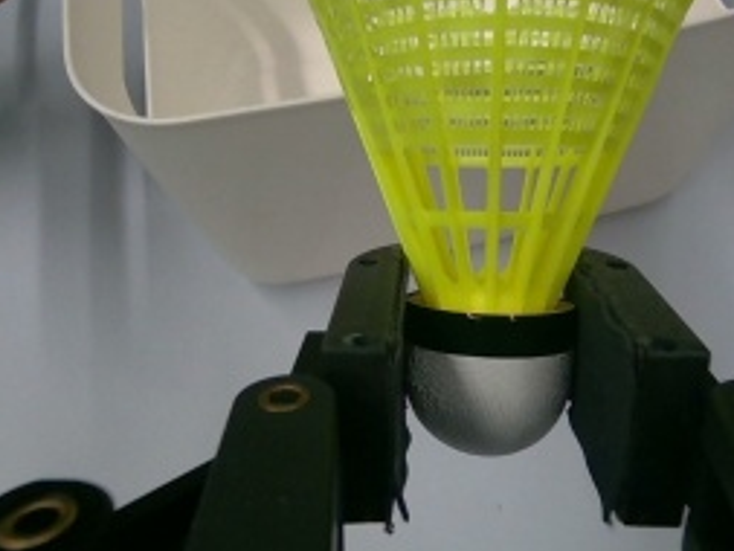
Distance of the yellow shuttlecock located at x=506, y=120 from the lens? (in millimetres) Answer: The camera is 75 mm from the yellow shuttlecock located at x=506, y=120.
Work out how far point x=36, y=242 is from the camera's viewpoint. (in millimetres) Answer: The depth is 345 mm.
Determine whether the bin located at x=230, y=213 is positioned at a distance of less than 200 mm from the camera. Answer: no
